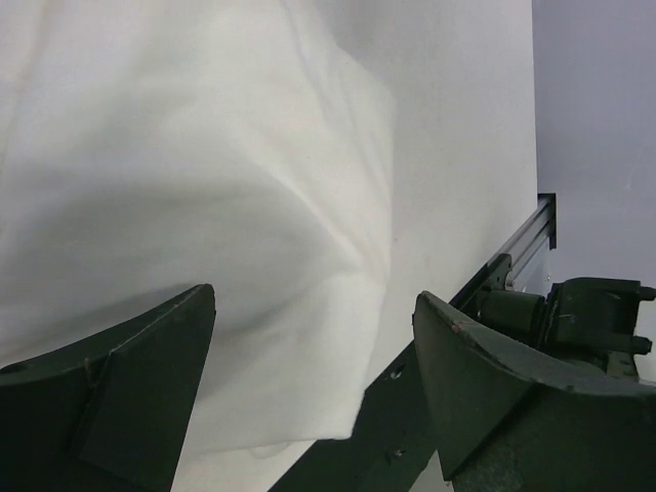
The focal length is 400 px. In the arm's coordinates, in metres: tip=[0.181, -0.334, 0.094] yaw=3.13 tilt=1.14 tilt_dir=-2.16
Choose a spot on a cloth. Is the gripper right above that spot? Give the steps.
Cloth: pixel (190, 142)
Spot straight below the gripper: (214, 283)
Offset right in the picture ≈ -0.014 m
Offset up in the picture ≈ 0.064 m
Picture right, in the arm's axes = (cos(yaw), sin(yaw)) = (cos(3.13), sin(3.13)) = (-1.000, 0.012)
Picture up, in the arm's axes = (-sin(yaw), cos(yaw)) = (-0.012, -1.000)
Move = offset right · picture right + offset up · picture up = -0.014 · (-1.000, 0.012) + 0.064 · (-0.012, -1.000) = (0.013, -0.064) m
New position = tip + move = (0.181, -0.334) + (0.013, -0.064) = (0.194, -0.398) m
Distance to move = √(0.013² + (-0.064)²) = 0.065 m
Lined up (within 0.02 m)? 0.065 ≥ 0.02, so no
